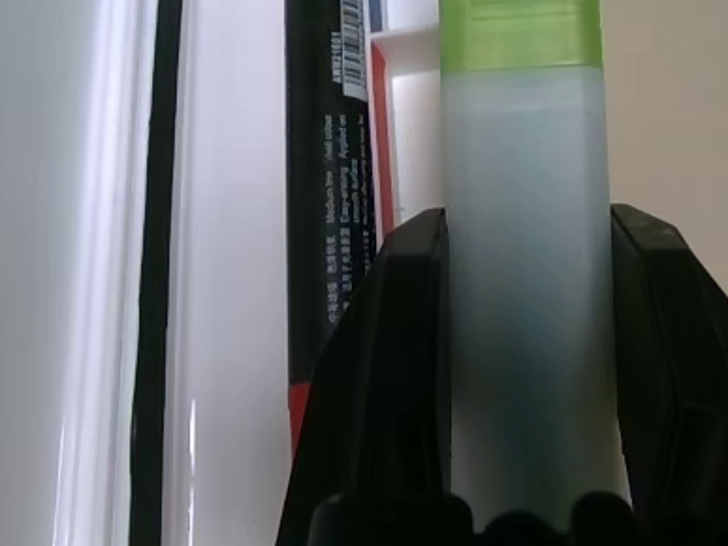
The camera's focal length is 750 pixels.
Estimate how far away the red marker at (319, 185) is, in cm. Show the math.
True size ≈ 1.7 cm
Opposite edges: (286, 186), (370, 185)
Size in pixels = √((370 − 286)² + (186 − 185)²) = 84 px
Distance from the camera = focal length × true size / size in pixels = 750 × 1.7 / 84 = 15.2 cm
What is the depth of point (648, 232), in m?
0.103
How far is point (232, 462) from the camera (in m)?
0.134
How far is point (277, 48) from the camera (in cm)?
16.3
